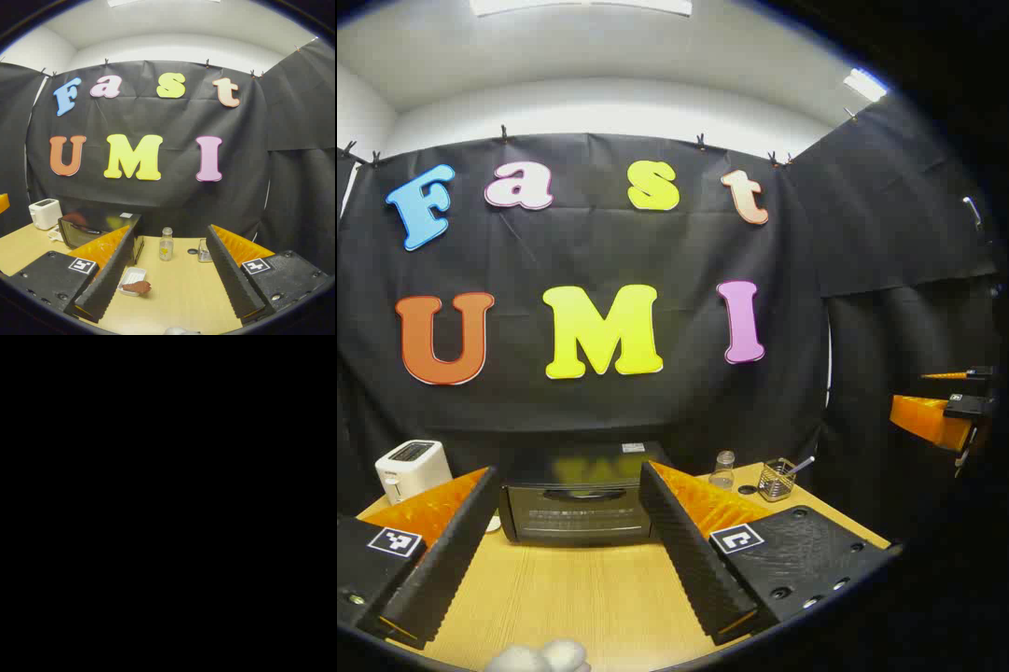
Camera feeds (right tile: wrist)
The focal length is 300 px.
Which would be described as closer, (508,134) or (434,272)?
(434,272)

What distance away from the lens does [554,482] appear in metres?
0.421

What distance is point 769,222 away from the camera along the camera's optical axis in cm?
101.7

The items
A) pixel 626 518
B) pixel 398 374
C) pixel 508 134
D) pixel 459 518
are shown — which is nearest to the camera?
pixel 459 518

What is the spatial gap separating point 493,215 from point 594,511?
96.6cm

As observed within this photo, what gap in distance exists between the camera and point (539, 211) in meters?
0.803

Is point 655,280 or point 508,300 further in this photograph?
point 655,280

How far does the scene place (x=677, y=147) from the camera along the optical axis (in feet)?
3.184

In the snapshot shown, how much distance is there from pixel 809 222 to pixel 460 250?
1289 mm

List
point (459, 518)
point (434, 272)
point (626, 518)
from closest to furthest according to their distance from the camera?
point (459, 518)
point (626, 518)
point (434, 272)

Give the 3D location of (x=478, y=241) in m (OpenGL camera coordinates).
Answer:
(-0.571, 0.347, -0.729)

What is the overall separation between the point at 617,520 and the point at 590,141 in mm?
1303

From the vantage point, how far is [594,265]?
0.855 meters

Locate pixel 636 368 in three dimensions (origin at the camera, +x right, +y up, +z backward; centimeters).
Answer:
(-10.2, -10.8, -85.2)

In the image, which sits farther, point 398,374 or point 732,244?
point 732,244

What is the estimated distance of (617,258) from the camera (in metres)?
0.883

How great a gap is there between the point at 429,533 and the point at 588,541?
1.684 ft

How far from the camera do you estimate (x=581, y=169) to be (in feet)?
2.817

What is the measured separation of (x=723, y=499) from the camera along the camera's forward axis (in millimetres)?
108

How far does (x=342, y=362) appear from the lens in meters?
0.455

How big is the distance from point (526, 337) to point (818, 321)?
3.341 ft

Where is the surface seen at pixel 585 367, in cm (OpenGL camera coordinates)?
(-24.6, -10.1, -80.7)

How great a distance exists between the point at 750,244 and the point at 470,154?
3.562ft
